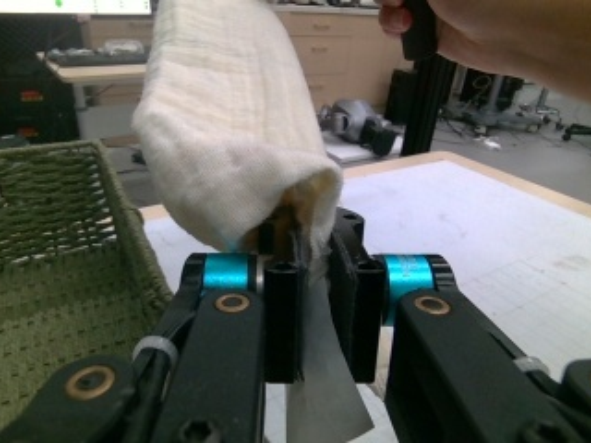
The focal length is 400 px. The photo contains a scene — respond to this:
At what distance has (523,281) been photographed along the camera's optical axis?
43.5 cm

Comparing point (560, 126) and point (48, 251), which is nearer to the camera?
point (48, 251)

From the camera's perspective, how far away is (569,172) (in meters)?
2.688

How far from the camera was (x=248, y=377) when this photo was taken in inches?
2.14

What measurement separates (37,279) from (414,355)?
38.8 cm

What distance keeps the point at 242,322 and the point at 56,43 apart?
2.931 meters

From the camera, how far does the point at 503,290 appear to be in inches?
16.41

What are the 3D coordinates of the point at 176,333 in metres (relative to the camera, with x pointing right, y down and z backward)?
(-0.021, 0.020, -0.069)

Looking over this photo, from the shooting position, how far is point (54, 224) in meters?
0.373

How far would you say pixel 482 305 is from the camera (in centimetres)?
39.2

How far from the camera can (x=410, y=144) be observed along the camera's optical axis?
1664mm

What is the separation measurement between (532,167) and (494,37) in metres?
2.892

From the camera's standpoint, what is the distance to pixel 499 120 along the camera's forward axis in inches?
133.92

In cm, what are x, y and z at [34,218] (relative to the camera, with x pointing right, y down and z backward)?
(-24.7, -0.3, -36.1)

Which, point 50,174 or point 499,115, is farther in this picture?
point 499,115

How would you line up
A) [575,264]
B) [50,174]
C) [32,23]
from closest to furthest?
[50,174] < [575,264] < [32,23]

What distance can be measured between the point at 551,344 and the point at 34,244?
47.8cm
